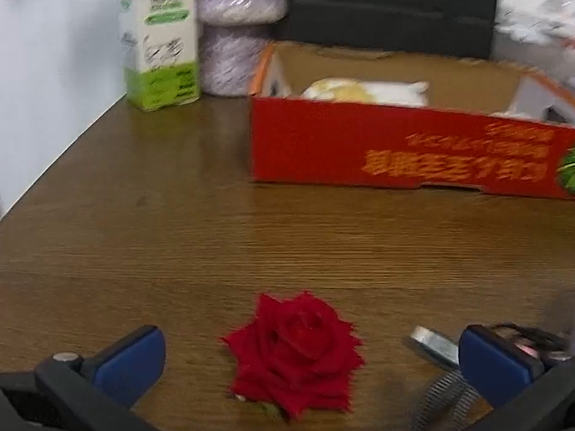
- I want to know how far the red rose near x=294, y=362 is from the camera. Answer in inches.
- Somewhere near 6.9 inches.
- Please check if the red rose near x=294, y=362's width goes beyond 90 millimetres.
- no
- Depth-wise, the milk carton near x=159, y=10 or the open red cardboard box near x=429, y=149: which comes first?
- The open red cardboard box is in front.
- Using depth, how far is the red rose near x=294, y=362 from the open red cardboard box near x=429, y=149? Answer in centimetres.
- Roughly 21.9 centimetres in a straight line.
